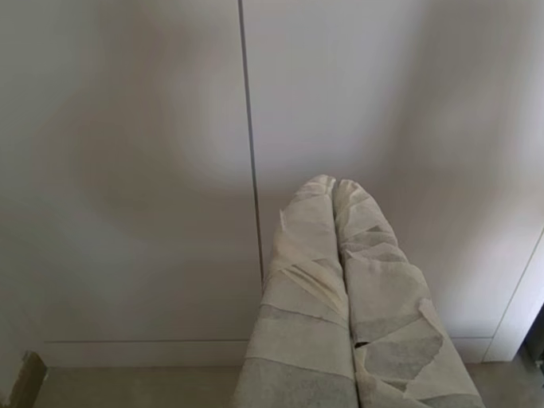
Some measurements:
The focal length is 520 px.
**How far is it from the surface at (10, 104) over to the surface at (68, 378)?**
683 mm

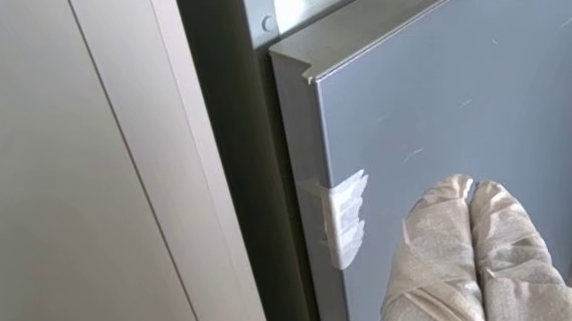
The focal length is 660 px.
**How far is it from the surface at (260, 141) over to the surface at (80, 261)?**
150 mm

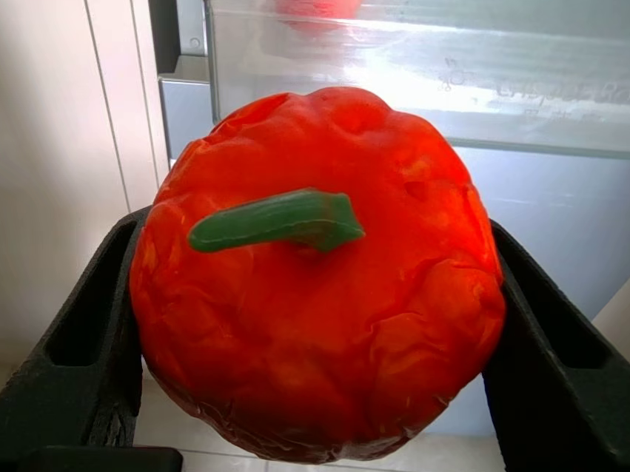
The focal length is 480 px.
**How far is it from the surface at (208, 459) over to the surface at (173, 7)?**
836 mm

